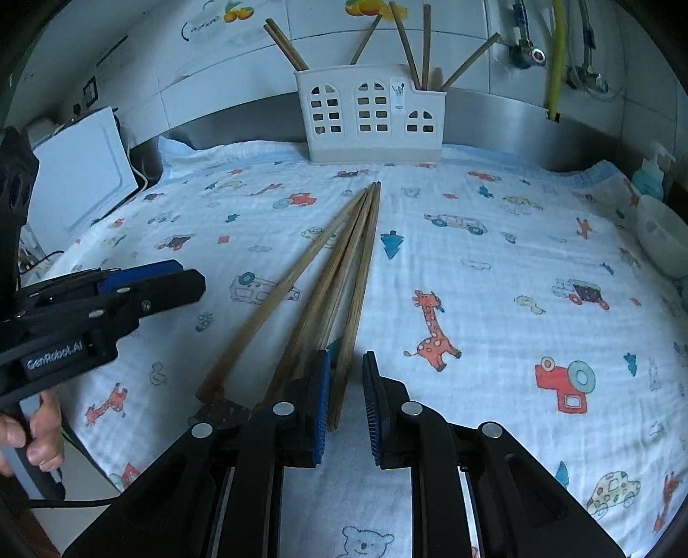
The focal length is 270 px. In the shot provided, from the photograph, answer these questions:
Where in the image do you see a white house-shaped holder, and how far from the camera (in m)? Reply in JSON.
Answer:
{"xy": [374, 116], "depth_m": 0.293}

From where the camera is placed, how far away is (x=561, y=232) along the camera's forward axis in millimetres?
196

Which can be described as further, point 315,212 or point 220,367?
point 315,212

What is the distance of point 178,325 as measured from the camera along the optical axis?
0.157 m

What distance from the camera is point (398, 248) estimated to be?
0.191 meters

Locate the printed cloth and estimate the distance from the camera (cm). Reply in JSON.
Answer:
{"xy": [495, 301], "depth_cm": 14.6}

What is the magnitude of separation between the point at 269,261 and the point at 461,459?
0.176 metres

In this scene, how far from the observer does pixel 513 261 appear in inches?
6.74

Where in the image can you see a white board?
(81, 181)

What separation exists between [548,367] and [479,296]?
0.064 meters

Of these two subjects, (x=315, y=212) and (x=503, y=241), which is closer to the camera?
(x=503, y=241)

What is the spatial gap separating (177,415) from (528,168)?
1.710 ft

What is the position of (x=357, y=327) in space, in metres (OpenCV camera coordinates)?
(0.007, 0.027, 0.142)

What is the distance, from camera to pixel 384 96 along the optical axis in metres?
0.271

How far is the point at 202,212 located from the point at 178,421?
0.258m

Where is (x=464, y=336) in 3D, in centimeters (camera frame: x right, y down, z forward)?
(6.5, 3.1, 13.2)

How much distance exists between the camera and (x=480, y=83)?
307mm

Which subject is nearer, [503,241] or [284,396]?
[284,396]

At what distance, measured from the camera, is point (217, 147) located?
1.416ft

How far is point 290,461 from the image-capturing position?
0.063 metres
